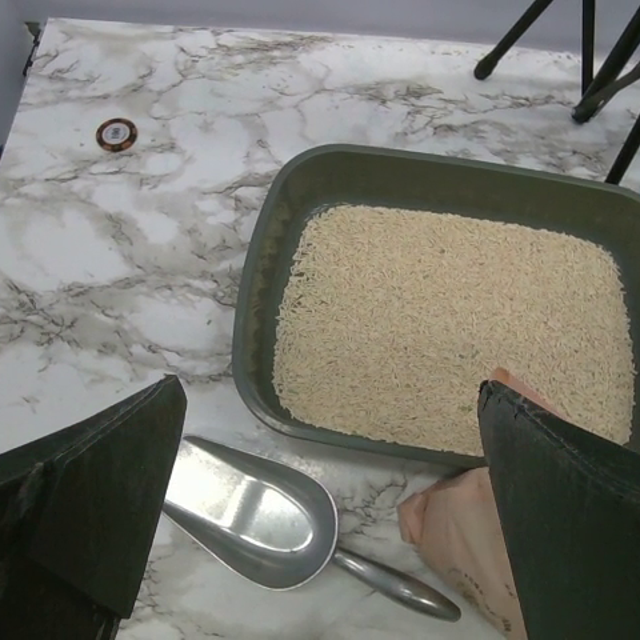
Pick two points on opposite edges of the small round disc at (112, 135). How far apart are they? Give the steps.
True size ≈ 3.9 cm
Opposite edges: (96, 135), (136, 135)
Size in the image = 136 - 96 = 40 px
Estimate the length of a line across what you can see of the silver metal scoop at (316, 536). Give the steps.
True size ≈ 6.3 cm
Opposite edges: (291, 586), (334, 502)
Size in the image = √((334 - 291)² + (586 - 502)²) = 94 px
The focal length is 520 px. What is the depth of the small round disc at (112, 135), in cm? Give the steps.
Depth = focal length · true size / size in the image = 520 · 3.9 / 40 = 50.7 cm
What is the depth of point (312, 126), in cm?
53.6
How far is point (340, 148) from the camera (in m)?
0.448
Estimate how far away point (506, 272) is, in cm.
47.8
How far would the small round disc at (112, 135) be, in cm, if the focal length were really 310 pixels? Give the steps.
Depth = focal length · true size / size in the image = 310 · 3.9 / 40 = 30.2 cm
